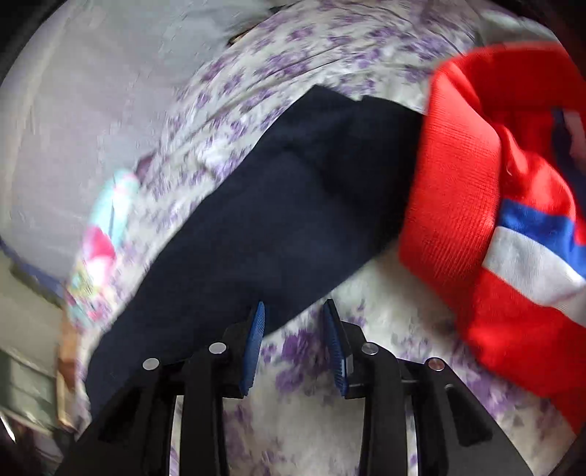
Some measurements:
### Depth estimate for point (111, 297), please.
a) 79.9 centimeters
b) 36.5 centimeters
b) 36.5 centimeters

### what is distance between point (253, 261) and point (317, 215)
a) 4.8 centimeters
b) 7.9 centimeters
a) 4.8 centimeters

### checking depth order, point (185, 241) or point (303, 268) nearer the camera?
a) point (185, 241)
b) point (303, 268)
b) point (303, 268)

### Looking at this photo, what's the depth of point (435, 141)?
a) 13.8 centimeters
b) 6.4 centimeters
b) 6.4 centimeters

